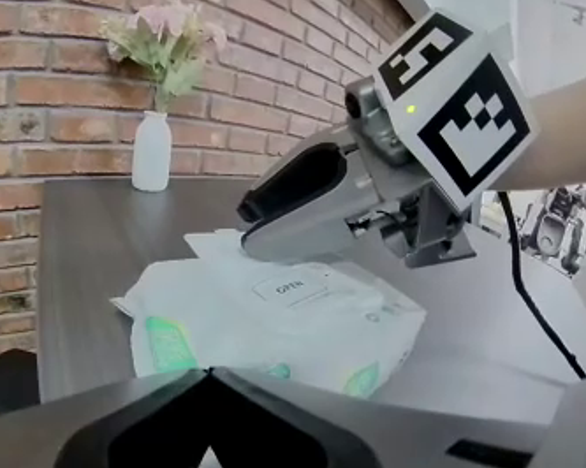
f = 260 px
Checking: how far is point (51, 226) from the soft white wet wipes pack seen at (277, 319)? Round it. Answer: 26 centimeters.
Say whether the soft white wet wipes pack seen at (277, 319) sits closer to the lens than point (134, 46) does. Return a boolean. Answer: True
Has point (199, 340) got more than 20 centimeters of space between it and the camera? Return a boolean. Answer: False
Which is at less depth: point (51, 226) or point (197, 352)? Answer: Point (197, 352).
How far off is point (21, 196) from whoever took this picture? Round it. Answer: 29 centimeters.
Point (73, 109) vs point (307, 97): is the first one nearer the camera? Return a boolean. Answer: True
